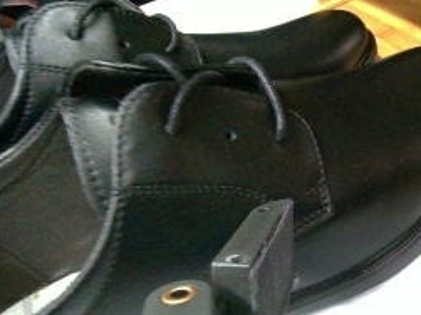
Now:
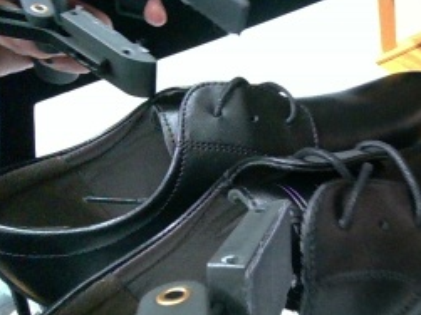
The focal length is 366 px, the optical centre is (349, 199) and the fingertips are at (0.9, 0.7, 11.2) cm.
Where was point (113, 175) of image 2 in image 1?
out of view
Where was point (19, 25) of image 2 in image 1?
out of view
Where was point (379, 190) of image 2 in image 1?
[225, 98]
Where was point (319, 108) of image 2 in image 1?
[210, 41]
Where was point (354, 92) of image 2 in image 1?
[261, 30]
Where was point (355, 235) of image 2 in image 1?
[188, 143]
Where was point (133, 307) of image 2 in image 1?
out of view
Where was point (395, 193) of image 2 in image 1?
[247, 104]
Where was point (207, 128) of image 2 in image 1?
[61, 51]
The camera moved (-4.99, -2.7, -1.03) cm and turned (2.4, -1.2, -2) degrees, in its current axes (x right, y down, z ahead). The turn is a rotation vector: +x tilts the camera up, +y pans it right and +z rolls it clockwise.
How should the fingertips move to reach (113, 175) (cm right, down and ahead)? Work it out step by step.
In image 1: out of view, so can't triangulate
Estimated depth ~ 18.5 cm
Right of the camera ~ -12.1 cm
Down from the camera ~ -1.2 cm
Offset = (right, down, depth) - fingertips = (-12.1, -1.2, 18.5) - (0.9, 0.7, 11.2) = (-13.0, -1.9, 7.3) cm
Between the fingers? no
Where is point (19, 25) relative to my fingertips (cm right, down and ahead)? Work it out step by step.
In image 1: out of view, so can't triangulate
Estimated depth ~ 16.2 cm
Right of the camera = (x - centre x) * depth / focal length = (19 - 349) * 16.2 / 366 = -14.6 cm
Down from the camera = (y - centre y) * depth / focal length = (25 - 199) * 16.2 / 366 = -7.7 cm
Offset = (right, down, depth) - fingertips = (-14.6, -7.7, 16.2) - (0.9, 0.7, 11.2) = (-15.5, -8.4, 5.0) cm
Between the fingers? no
